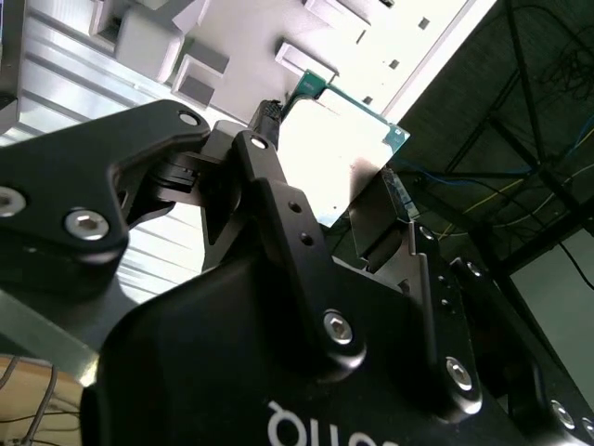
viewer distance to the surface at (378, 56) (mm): 333
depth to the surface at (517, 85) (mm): 1149
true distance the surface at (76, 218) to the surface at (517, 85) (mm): 1382
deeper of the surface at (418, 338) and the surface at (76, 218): surface at (418, 338)
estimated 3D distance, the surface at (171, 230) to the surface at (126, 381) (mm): 437
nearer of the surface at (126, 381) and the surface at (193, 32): surface at (126, 381)
